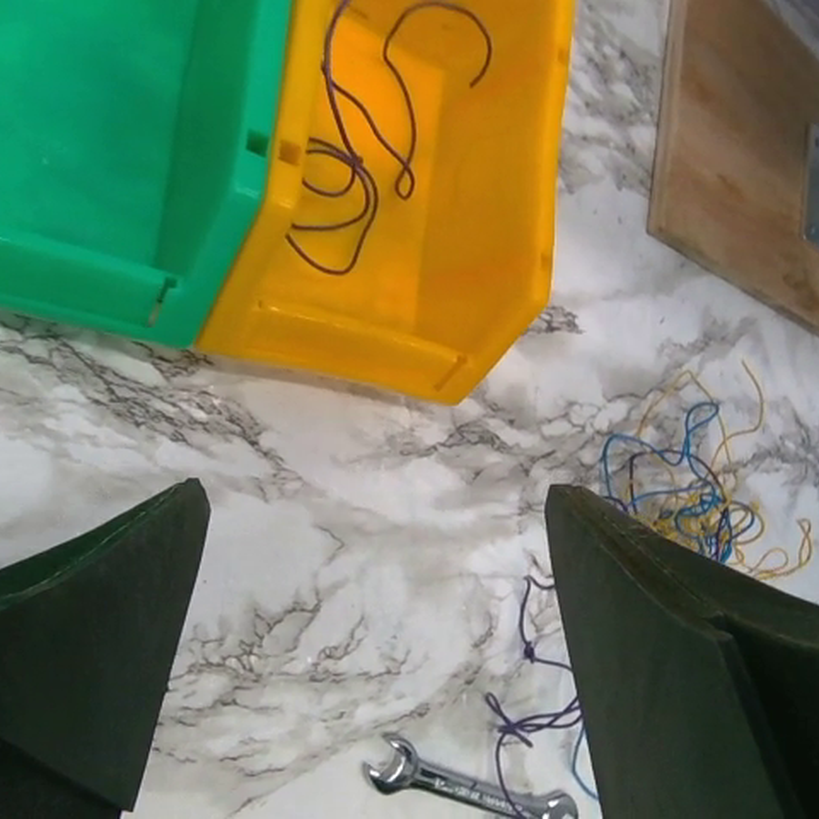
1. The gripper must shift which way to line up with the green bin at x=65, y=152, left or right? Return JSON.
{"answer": "left"}
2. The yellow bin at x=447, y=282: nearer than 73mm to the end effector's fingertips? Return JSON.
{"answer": false}
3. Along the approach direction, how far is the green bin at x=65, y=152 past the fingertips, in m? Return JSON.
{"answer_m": 0.142}
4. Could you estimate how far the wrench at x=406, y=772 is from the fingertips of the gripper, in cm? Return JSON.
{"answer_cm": 21.7}
